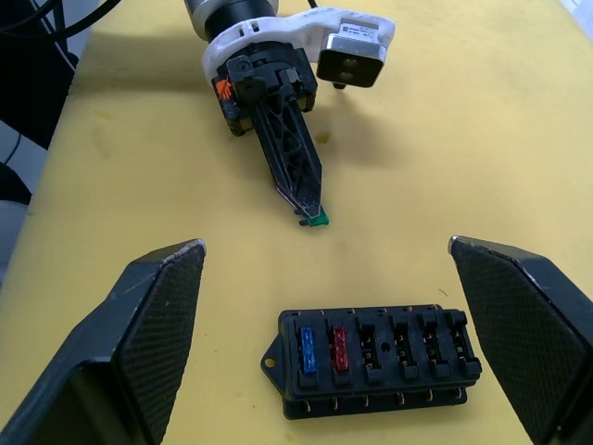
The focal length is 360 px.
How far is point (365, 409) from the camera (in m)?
0.17
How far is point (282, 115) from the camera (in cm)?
21.8
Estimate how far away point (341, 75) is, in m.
0.24
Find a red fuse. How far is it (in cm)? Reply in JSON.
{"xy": [338, 346], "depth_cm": 17.1}
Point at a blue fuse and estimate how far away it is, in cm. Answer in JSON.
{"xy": [308, 344], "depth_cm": 17.1}
